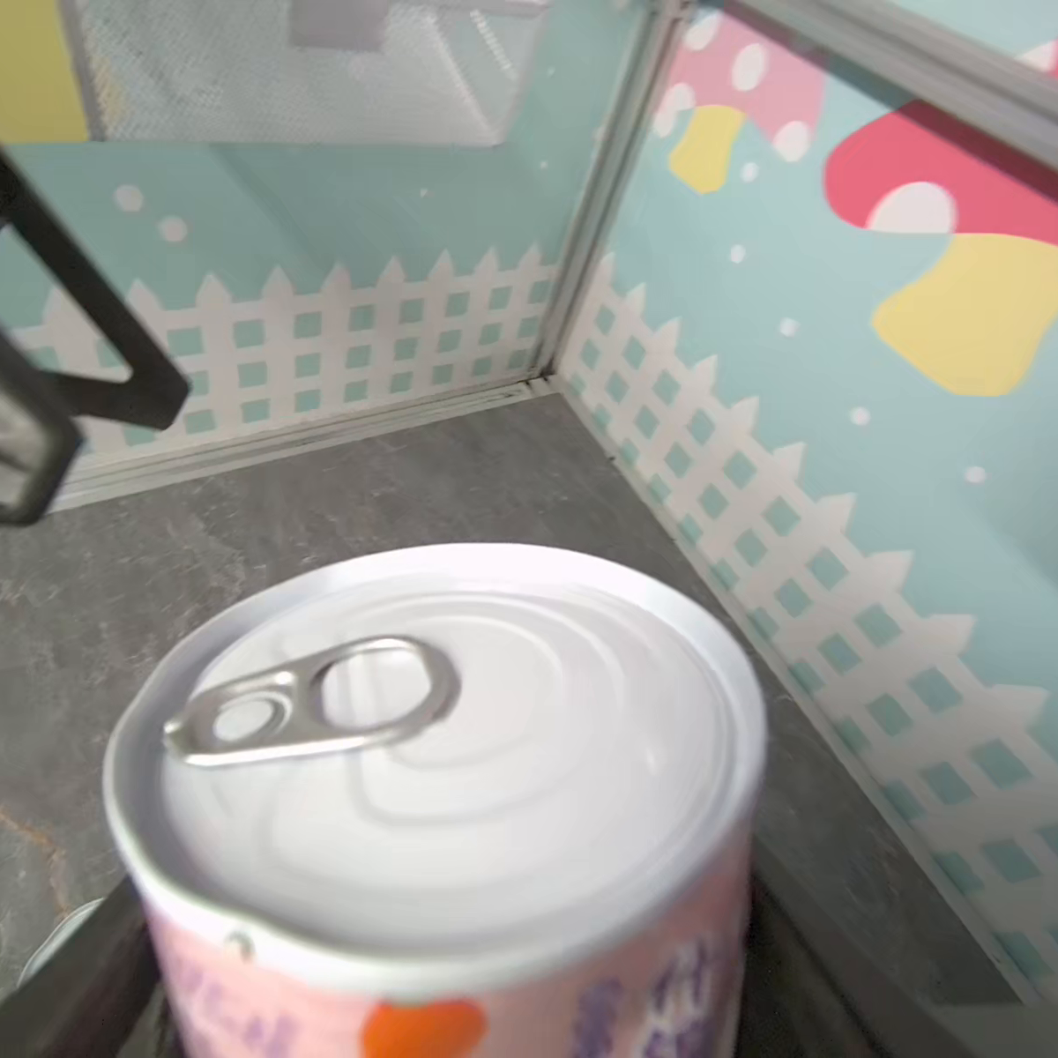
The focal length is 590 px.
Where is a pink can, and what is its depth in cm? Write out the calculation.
Location: (433, 769)
Edge pixels: (105, 800), (754, 800)
Size in the image = 754 - 105 = 649 px
Physical size ≈ 6.4 cm
Depth = focal length · physical size / size in the image = 590 · 6.4 / 649 = 5.8 cm
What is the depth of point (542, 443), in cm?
70.7
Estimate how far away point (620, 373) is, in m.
0.728
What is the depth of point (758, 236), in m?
0.539
